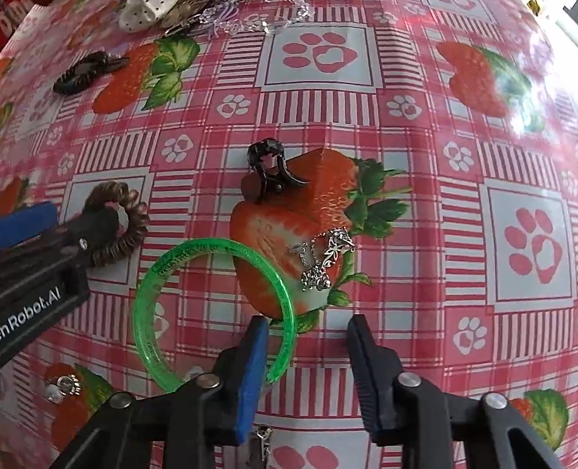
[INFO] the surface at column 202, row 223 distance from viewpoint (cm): 14.4
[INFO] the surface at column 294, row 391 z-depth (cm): 11.9
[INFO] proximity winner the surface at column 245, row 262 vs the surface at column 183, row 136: surface at column 245, row 262
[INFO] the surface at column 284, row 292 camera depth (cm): 11.7
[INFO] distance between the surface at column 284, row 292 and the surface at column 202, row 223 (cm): 5.7
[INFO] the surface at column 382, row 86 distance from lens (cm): 15.6
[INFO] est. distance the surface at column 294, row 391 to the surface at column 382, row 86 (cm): 17.2
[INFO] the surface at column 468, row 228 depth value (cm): 13.1
